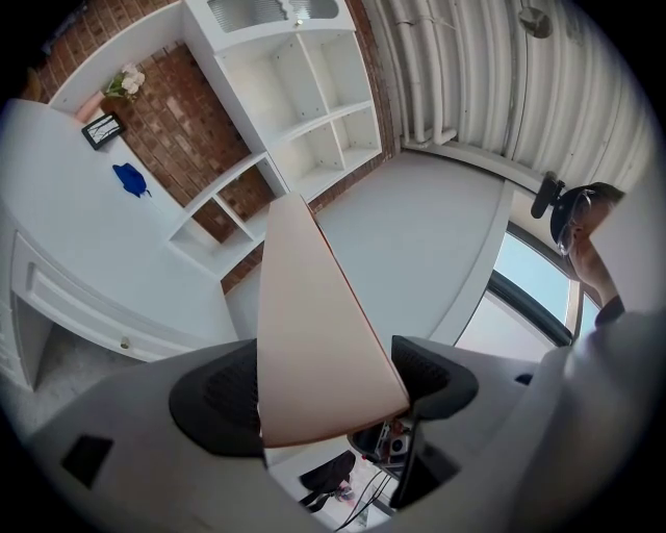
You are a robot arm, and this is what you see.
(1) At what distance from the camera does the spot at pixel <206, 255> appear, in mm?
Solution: 615 mm.
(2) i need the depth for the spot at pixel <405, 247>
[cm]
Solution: 78.2 cm.
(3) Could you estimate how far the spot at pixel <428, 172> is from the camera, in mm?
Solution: 1074 mm.
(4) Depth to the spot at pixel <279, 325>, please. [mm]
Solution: 94 mm.
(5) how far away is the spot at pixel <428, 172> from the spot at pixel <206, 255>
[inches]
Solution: 63.5 in.
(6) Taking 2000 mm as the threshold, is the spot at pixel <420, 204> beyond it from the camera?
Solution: No.
